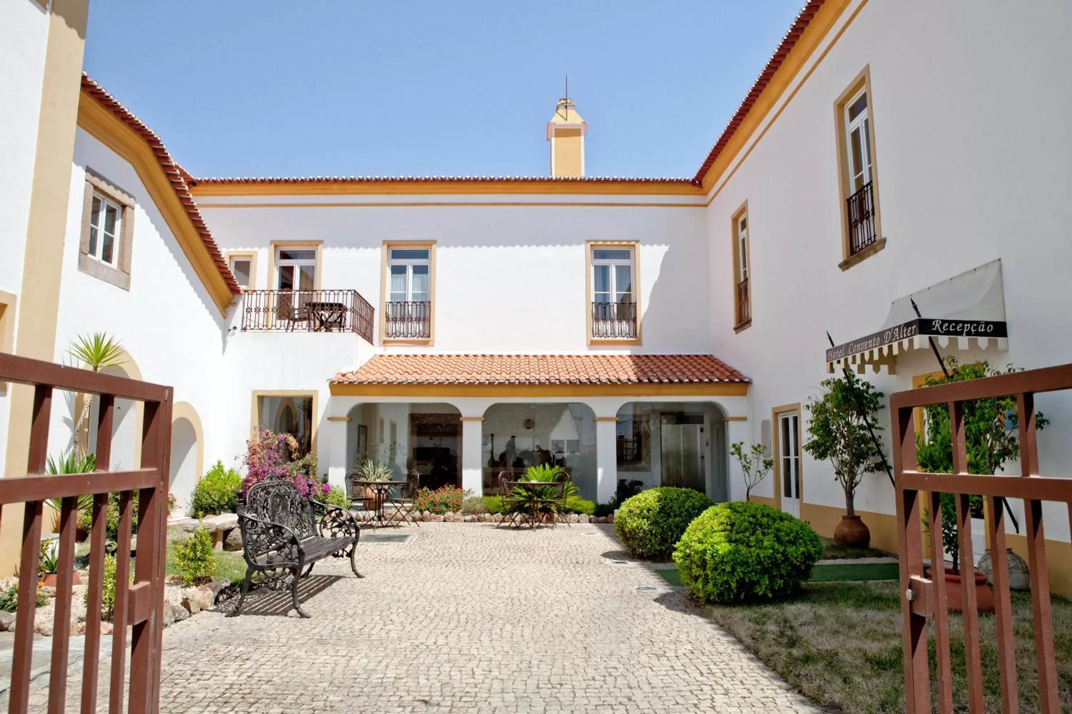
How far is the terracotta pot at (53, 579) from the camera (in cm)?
725.8
